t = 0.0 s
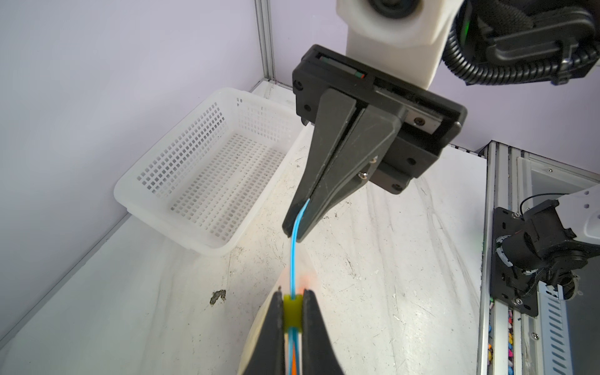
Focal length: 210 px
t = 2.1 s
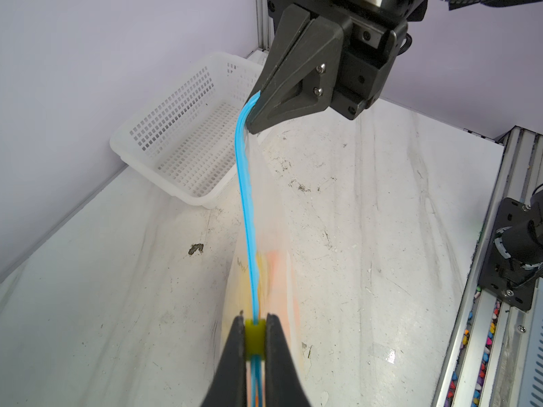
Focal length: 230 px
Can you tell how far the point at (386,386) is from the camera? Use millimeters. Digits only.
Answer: 355
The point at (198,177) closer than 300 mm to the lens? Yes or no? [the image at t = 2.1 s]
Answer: no
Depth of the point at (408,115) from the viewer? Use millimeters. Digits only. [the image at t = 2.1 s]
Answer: 607
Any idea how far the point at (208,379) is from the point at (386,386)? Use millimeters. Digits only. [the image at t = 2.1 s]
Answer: 269
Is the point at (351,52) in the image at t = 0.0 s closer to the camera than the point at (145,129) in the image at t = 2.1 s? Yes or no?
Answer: yes
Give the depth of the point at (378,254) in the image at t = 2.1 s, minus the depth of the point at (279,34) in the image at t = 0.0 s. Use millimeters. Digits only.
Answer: -221
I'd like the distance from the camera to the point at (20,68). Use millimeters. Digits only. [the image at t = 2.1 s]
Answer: 329
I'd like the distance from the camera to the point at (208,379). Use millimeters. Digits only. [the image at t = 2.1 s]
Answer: 354
